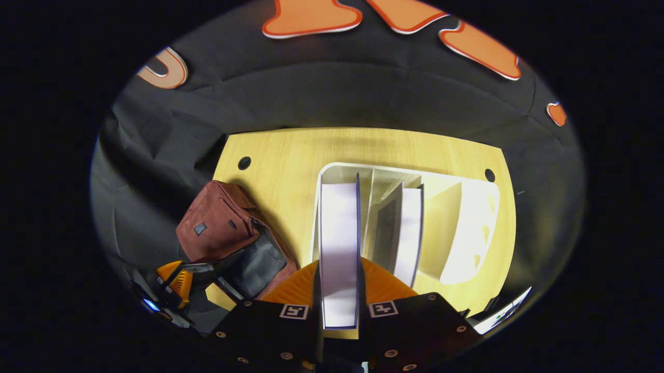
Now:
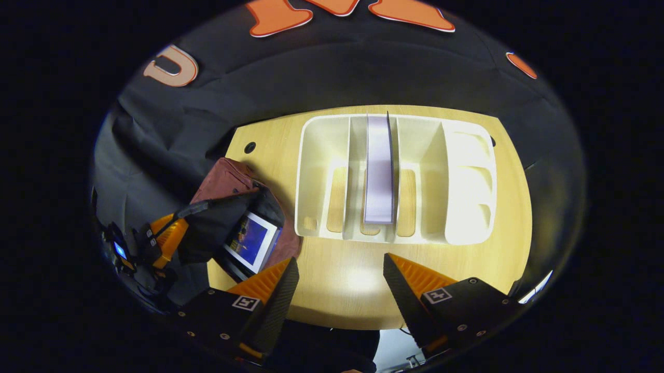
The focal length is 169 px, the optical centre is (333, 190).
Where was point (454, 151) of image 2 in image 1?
[466, 211]
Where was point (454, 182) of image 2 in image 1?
[459, 239]
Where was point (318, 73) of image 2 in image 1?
[336, 94]
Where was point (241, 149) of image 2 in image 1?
[234, 164]
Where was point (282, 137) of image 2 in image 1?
[282, 156]
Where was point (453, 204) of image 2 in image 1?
[453, 257]
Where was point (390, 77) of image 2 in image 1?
[414, 108]
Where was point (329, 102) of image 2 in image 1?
[337, 122]
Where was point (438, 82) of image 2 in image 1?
[460, 119]
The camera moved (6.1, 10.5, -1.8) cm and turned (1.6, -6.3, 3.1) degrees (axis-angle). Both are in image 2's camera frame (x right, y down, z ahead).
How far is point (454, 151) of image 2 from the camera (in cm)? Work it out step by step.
In image 1: (466, 211)
Lens distortion: too large to triangulate
Depth by eye ≈ 21.1 cm
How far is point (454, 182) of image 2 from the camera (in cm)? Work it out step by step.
In image 1: (459, 239)
Lens distortion: too large to triangulate
Depth by eye ≈ 20.9 cm
